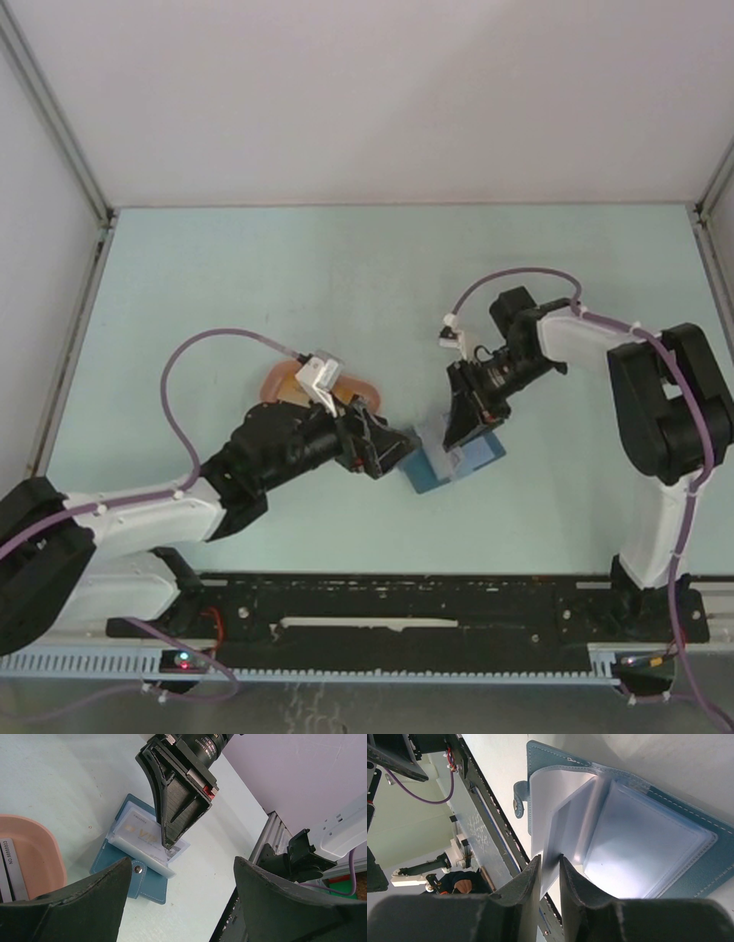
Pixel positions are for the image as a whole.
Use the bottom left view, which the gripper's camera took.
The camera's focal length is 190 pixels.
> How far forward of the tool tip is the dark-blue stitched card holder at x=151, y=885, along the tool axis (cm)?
3.2 cm
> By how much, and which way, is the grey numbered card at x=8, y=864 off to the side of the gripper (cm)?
left 17.5 cm
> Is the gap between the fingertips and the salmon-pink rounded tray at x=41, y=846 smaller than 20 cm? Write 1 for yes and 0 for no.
1
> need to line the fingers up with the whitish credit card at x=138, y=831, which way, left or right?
left
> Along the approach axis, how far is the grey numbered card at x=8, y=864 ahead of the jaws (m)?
0.017 m
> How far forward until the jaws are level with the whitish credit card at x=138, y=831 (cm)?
8.7 cm
